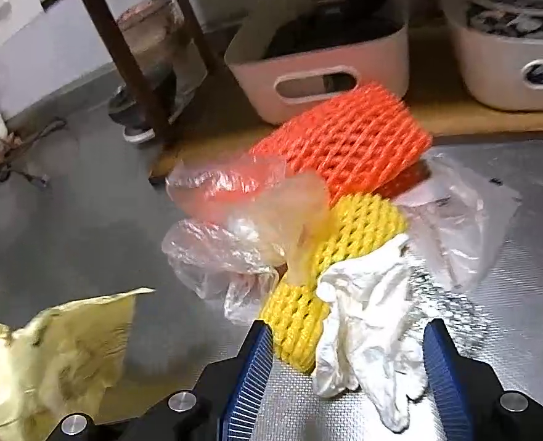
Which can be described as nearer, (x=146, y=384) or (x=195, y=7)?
(x=146, y=384)

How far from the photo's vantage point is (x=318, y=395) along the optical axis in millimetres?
162

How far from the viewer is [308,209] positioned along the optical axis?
17.4 centimetres

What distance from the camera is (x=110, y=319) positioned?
0.147 m

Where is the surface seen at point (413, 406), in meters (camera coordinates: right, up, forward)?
(0.061, -0.085, 0.148)

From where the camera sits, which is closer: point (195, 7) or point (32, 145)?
point (195, 7)

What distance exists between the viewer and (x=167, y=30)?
0.379 meters

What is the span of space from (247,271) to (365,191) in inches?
3.31

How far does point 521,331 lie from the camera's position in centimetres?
14.9

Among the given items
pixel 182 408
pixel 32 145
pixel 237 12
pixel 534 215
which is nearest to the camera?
pixel 182 408

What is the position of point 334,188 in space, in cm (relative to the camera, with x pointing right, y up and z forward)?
(3.5, 1.8, 21.0)

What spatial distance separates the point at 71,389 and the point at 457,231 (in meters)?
0.191

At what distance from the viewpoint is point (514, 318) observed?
15.4 cm

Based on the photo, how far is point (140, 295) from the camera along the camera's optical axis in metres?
0.253

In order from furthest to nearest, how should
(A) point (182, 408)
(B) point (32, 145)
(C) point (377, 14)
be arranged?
1. (B) point (32, 145)
2. (C) point (377, 14)
3. (A) point (182, 408)

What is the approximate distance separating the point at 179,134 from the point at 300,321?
0.253 m

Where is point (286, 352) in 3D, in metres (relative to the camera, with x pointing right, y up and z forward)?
(0.006, -0.061, 0.167)

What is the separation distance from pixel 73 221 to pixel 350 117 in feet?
0.955

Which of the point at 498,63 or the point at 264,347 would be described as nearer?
the point at 264,347

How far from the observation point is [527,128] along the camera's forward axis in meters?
0.218

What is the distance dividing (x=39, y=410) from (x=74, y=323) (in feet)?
0.126

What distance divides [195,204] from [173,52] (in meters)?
0.289

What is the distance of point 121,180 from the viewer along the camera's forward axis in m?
0.361
